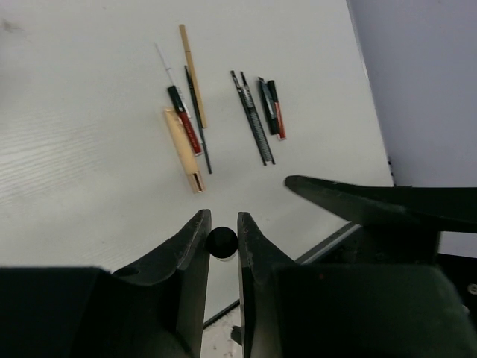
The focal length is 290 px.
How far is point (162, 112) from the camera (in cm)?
40.5
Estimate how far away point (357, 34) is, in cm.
63.7
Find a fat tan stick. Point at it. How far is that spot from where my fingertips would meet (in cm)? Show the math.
Where the fingertips would meet: at (224, 216), depth ≈ 14.9 cm
Fat tan stick: at (177, 132), depth ≈ 40.1 cm
Ahead = object depth − fingertip depth = 40.1 − 14.9 = 25.2 cm
Right of the fingertips ≈ -7.4 cm
Down from the fingertips ≈ -8.7 cm
Straight-line distance = √(ahead² + right² + down²) = √(25.2² + (-7.4)² + (-8.7)²) = 27.7 cm
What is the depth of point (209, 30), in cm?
44.6
